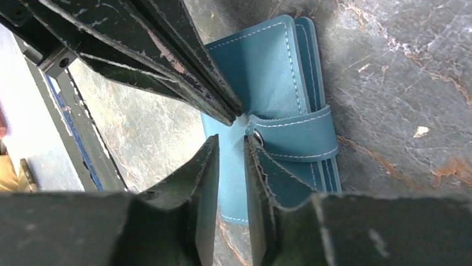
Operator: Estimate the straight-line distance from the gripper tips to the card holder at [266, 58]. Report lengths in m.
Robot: 0.047 metres
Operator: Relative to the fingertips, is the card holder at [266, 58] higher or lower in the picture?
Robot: higher
